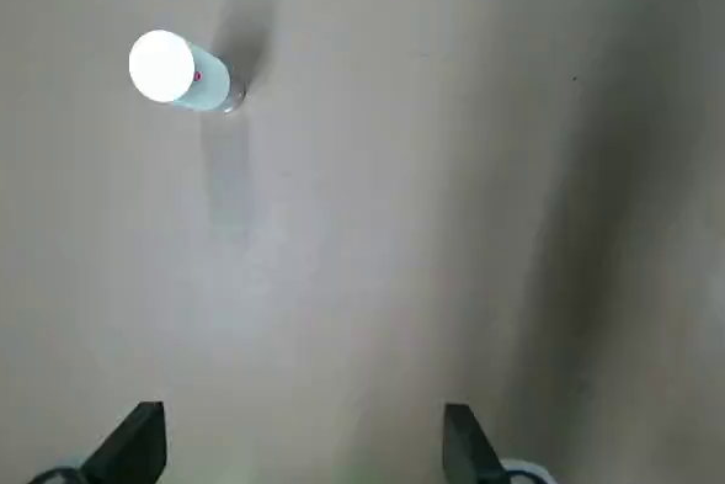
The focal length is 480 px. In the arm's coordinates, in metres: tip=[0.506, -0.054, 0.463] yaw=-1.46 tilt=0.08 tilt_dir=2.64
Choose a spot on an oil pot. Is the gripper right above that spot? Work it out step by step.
Oil pot: pixel (179, 73)
Spot straight below the gripper: (350, 224)
Gap right in the picture ≈ -0.145 m
Gap up in the picture ≈ 0.157 m
Picture right, in the arm's axes = (cos(yaw), sin(yaw)) = (cos(-1.46), sin(-1.46)) = (0.111, -0.994)
Picture up, in the arm's axes = (-sin(yaw), cos(yaw)) = (0.994, 0.111)
Move = gap right × picture right + gap up × picture up = -0.145 × (0.111, -0.994) + 0.157 × (0.994, 0.111) = (0.140, 0.162) m
New position = tip + move = (0.506, -0.054) + (0.140, 0.162) = (0.646, 0.108) m
Length of the move = √(0.140² + 0.162²) = 0.214 m
Lined up (within 0.02 m)? 0.214 ≥ 0.02, so no
